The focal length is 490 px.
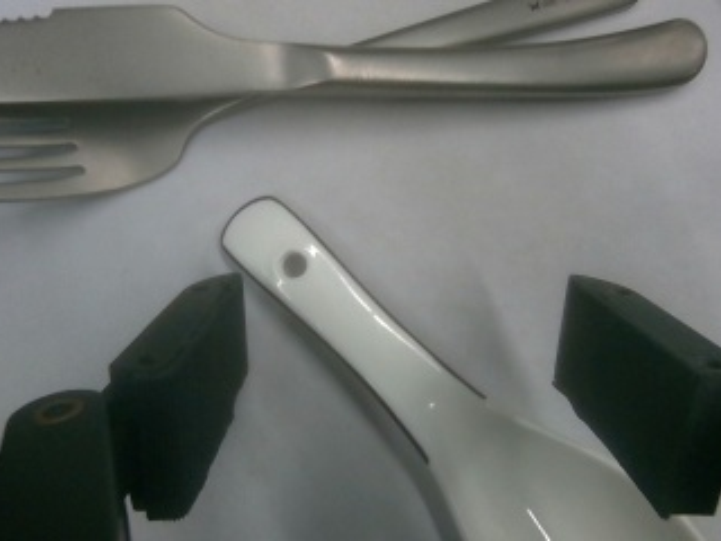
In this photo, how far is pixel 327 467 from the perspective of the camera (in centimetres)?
11.3

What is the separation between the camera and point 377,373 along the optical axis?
0.11 metres

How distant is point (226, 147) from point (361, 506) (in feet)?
0.30

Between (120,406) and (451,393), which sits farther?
(451,393)

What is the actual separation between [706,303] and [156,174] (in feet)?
0.47

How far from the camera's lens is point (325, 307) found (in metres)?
0.11

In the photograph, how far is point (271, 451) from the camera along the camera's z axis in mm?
112

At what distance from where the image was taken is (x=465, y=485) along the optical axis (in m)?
0.09

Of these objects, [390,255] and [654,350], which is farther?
[390,255]

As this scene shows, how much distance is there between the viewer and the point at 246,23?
0.410 ft

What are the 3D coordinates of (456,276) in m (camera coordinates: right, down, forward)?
(0.024, 0.001, 0.123)

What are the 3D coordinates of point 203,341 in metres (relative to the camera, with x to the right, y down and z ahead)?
(-0.024, 0.011, 0.074)

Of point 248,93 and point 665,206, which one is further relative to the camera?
point 665,206

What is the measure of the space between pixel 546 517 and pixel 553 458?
0.035 feet

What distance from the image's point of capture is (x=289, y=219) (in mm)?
112

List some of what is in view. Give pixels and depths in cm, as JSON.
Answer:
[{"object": "steel knife", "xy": [107, 52], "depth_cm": 10.3}, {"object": "white ceramic spoon", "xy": [366, 339], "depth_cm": 10.8}]

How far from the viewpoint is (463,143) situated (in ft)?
0.42

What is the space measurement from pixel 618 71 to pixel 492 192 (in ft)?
0.16
